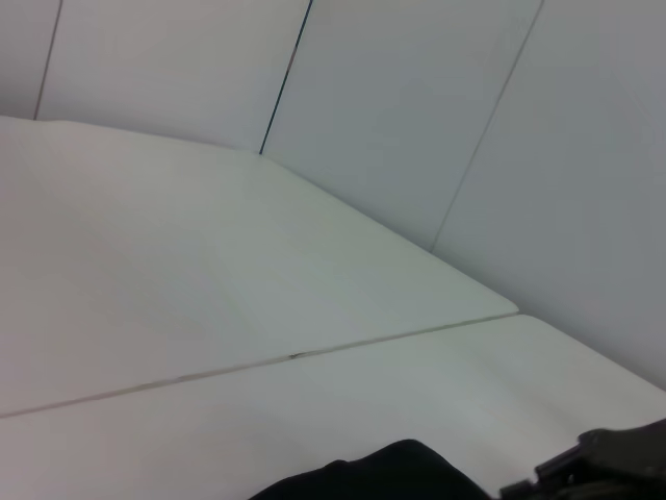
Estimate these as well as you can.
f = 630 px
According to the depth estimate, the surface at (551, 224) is 854 millimetres from the camera.
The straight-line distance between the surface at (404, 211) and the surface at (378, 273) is 237 millimetres.
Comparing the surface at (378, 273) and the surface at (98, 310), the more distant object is the surface at (378, 273).
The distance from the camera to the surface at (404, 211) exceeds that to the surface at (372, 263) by 182 millimetres.
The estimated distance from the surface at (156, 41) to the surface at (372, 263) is 456 millimetres.
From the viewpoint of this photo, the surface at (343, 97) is 1039 millimetres away.
